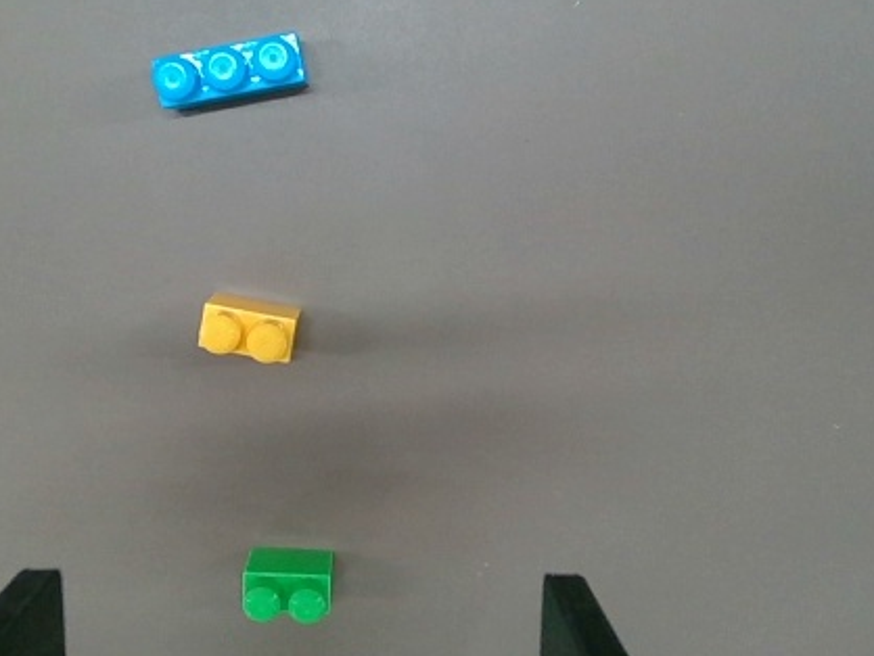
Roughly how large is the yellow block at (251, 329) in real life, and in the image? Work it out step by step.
Physical span ≈ 6.3 cm
Endpoints: (201, 320), (293, 337)
Span in pixels = sqrt((293 - 201)^2 + (337 - 320)^2) = 94 px
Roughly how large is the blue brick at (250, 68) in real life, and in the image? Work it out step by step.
Physical span ≈ 9.3 cm
Endpoints: (156, 85), (302, 59)
Span in pixels = sqrt((302 - 156)^2 + (85 - 59)^2) = 148 px
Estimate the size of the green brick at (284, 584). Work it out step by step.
Physical span ≈ 6.3 cm
Endpoints: (243, 583), (330, 587)
Span in pixels = sqrt((330 - 243)^2 + (587 - 583)^2) = 87 px
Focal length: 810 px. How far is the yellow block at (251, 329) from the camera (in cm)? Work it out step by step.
Depth = focal length * physical span / span in pixels = 810 * 6.3 / 94 = 54.3 cm
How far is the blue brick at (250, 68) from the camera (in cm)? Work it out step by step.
Depth = focal length * physical span / span in pixels = 810 * 9.3 / 148 = 50.9 cm
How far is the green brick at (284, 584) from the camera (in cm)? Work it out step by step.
Depth = focal length * physical span / span in pixels = 810 * 6.3 / 87 = 58.7 cm
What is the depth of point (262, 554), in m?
0.607
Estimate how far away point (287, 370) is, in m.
0.590
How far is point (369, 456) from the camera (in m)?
0.603
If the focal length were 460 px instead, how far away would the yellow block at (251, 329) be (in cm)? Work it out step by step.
Depth = focal length * physical span / span in pixels = 460 * 6.3 / 94 = 30.8 cm
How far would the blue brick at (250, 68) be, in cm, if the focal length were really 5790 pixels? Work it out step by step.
Depth = focal length * physical span / span in pixels = 5790 * 9.3 / 148 = 363.8 cm
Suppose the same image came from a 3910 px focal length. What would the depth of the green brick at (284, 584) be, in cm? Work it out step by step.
Depth = focal length * physical span / span in pixels = 3910 * 6.3 / 87 = 283.1 cm
